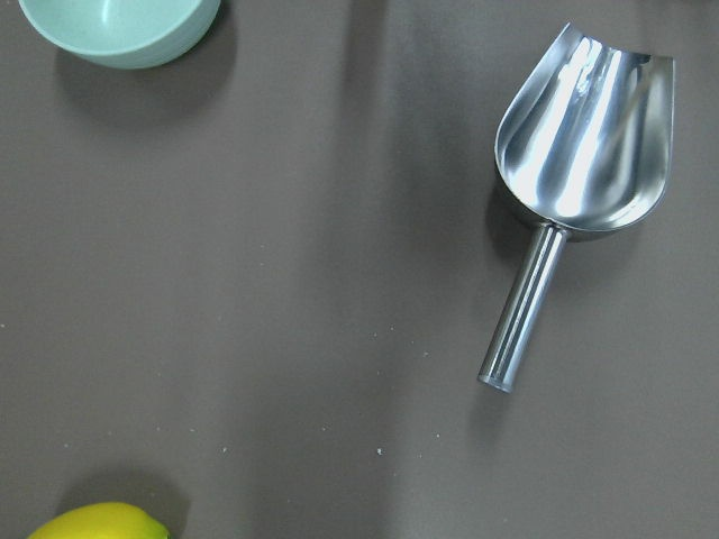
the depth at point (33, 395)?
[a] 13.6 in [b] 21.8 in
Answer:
[a] 13.6 in
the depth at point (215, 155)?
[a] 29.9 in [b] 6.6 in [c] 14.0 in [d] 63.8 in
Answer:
[c] 14.0 in
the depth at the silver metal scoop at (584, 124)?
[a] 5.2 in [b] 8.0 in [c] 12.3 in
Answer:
[c] 12.3 in
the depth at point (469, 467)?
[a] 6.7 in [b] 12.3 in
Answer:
[b] 12.3 in
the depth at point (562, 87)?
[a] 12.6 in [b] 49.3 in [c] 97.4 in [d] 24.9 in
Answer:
[a] 12.6 in
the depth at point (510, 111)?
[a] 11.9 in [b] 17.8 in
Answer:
[a] 11.9 in
